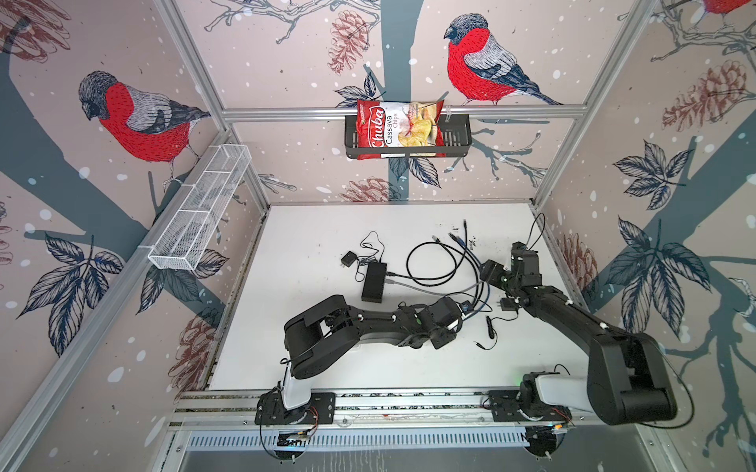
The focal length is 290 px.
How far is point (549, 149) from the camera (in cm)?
110.1
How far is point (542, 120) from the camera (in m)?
1.01
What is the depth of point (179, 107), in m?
0.80
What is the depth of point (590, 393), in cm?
46.3
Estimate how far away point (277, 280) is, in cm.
100.5
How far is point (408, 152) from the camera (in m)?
0.93
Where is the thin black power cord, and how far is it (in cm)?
(377, 252), 106.8 cm
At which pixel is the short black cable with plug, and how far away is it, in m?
(492, 332), 0.864 m
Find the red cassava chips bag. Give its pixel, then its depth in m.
(380, 124), 0.906 m
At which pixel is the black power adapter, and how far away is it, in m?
(349, 259), 1.040 m
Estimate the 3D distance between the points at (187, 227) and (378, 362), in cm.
63.5
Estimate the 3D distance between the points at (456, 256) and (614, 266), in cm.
47.1
